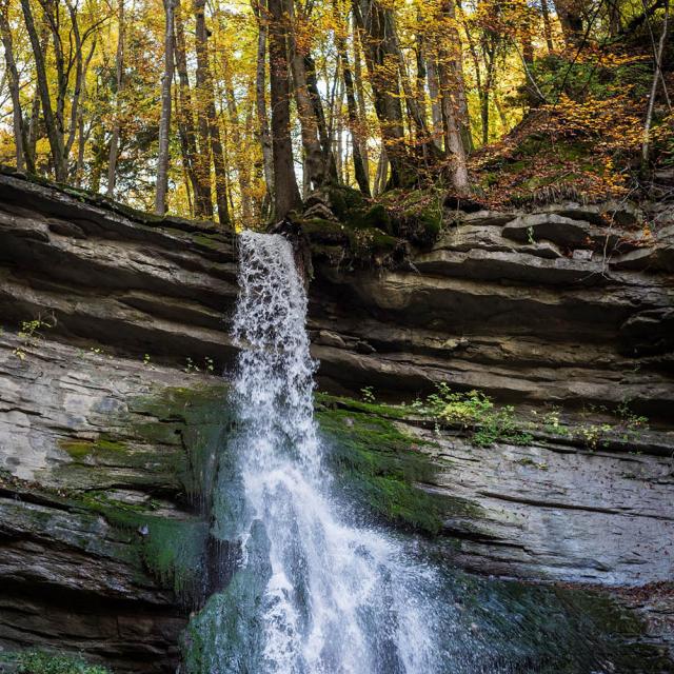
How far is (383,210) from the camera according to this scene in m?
11.6

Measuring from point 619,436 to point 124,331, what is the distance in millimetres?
8458

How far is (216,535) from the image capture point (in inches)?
300

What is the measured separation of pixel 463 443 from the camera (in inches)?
386

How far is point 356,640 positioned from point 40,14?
17.8 m

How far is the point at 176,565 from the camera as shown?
7141mm

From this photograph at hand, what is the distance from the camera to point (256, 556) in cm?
756

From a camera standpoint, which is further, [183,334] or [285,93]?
[285,93]

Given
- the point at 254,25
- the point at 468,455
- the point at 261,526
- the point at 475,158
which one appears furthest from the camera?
the point at 254,25

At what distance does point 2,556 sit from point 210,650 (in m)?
2.41

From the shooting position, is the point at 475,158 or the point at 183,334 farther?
the point at 475,158

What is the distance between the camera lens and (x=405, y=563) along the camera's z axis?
7875 mm

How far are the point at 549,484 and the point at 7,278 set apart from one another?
932cm

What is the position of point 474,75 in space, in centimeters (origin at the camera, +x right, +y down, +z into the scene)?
(441, -840, 1967)

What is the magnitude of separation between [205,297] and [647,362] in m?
8.02

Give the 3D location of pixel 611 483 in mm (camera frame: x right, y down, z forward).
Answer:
(4129, 2211, 9227)

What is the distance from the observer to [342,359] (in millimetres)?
11258

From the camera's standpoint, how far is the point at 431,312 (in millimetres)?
11547

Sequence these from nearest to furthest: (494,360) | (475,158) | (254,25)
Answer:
(494,360) → (475,158) → (254,25)

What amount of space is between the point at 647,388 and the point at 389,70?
8.43 metres

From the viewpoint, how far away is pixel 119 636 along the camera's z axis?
673cm

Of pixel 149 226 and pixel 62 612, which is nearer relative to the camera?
pixel 62 612

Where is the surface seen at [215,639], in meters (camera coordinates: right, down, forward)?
(-1.30, 3.24, 6.56)
